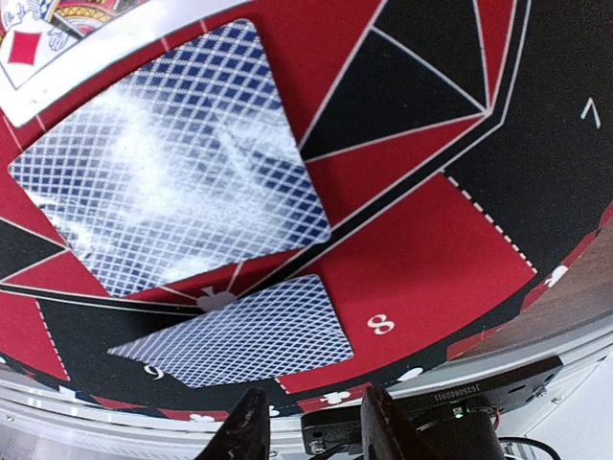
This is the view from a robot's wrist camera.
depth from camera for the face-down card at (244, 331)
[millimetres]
116 mm
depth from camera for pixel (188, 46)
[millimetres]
63 mm
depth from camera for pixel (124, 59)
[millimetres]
63 mm
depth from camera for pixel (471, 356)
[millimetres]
163 mm
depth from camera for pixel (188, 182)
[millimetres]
82 mm
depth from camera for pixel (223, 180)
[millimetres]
83 mm
